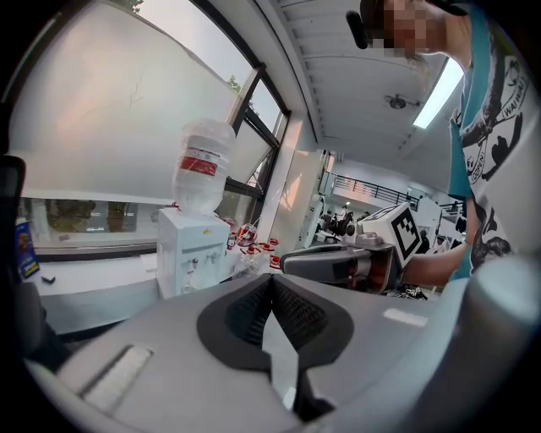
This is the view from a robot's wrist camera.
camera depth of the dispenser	1.7 ft.
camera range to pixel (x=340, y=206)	17.4 ft.
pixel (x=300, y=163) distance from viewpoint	5.7 ft.
